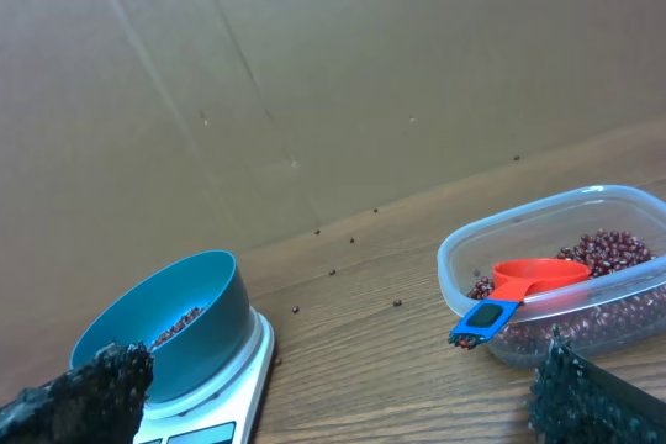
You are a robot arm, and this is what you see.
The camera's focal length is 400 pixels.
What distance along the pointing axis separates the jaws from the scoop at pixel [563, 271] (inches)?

6.8 in

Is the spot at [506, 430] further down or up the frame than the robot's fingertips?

Down

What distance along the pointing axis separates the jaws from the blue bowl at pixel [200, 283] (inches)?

12.3 in

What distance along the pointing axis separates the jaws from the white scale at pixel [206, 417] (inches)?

6.6 in

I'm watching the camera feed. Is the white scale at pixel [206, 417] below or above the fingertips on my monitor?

Below

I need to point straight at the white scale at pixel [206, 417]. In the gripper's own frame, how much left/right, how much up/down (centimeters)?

12.1 cm left / 22.3 cm down

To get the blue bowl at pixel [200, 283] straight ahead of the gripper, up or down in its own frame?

Down

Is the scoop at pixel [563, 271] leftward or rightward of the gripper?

Right

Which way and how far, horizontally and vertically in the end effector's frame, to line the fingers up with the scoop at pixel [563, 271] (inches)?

6.0 in right / 3.1 in down

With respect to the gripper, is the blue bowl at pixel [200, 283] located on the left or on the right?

Left

